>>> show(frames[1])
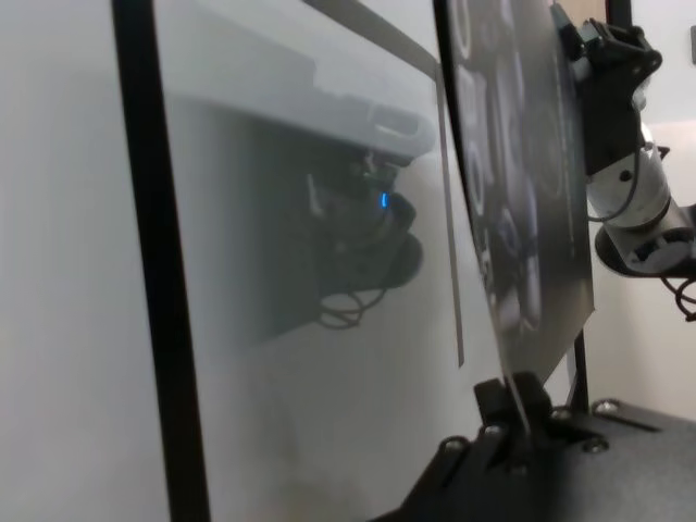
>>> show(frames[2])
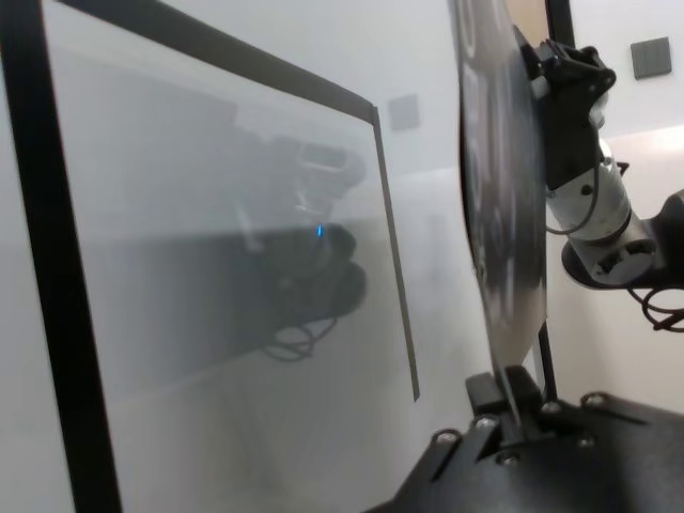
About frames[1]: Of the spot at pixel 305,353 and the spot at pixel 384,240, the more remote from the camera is the spot at pixel 384,240.
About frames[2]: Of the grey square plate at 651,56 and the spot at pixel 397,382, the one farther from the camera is the grey square plate at 651,56.
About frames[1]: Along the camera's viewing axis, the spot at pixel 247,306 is 20.8 centimeters out.
